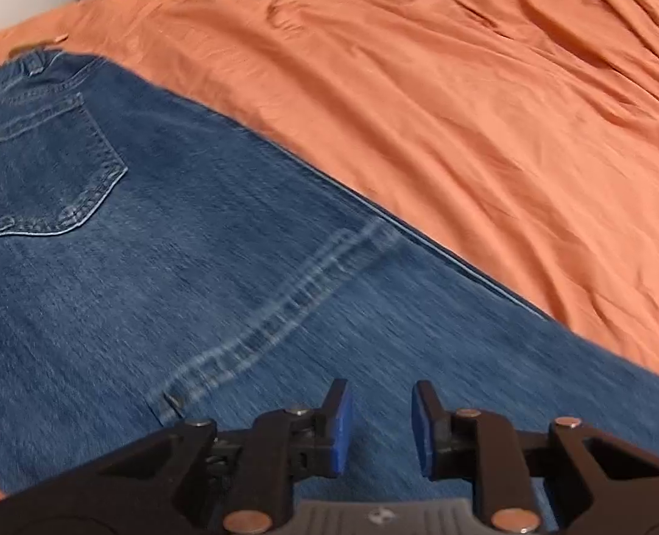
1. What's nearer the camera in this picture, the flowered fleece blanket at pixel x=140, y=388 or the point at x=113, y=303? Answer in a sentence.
I don't see a flowered fleece blanket.
